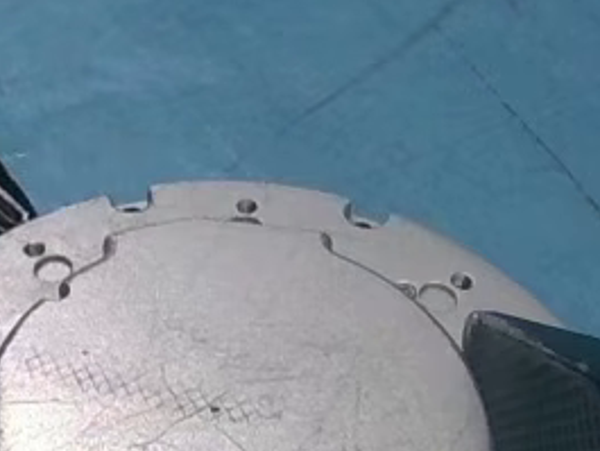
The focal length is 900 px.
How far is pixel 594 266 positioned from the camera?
181 mm

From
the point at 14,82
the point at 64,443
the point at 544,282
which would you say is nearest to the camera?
the point at 64,443

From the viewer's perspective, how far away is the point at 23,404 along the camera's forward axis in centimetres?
9.3

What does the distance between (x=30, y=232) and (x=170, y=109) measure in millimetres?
90

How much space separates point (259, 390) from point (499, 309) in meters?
0.036

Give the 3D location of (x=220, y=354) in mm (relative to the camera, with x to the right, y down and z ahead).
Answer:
(-9, 15, 100)

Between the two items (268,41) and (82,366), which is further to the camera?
(268,41)

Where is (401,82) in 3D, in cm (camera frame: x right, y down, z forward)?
(2.3, -3.3, 21.5)

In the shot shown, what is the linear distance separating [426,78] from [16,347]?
5.58 inches

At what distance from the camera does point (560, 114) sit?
0.212 m

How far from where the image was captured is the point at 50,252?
0.112 meters

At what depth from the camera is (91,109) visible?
0.649ft

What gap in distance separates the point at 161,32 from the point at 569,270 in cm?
10.9

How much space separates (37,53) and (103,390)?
0.136m

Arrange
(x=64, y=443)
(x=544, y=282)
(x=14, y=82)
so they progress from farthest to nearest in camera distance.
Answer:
(x=14, y=82)
(x=544, y=282)
(x=64, y=443)

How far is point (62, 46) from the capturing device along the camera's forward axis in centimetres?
21.3

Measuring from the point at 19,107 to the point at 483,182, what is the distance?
101 mm

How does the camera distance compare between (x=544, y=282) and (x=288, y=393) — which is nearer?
(x=288, y=393)

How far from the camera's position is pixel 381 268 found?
12.0cm

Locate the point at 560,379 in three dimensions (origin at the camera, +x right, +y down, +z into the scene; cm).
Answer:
(2.4, 1.5, 9.0)

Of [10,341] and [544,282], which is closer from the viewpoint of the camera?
[10,341]

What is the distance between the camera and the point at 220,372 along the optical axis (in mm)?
98

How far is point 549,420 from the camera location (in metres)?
0.091
